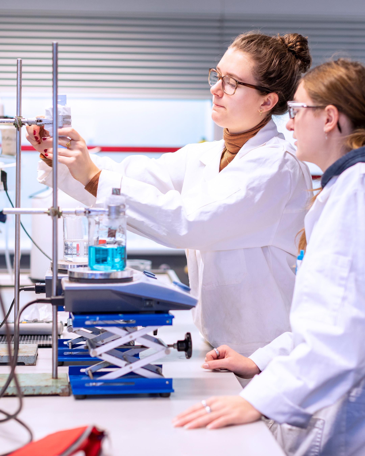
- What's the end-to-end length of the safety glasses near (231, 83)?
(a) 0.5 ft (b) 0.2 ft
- a
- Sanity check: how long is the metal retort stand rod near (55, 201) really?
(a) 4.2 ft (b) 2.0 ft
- b
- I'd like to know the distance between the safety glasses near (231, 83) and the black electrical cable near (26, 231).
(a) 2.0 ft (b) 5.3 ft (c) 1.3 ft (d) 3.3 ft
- a
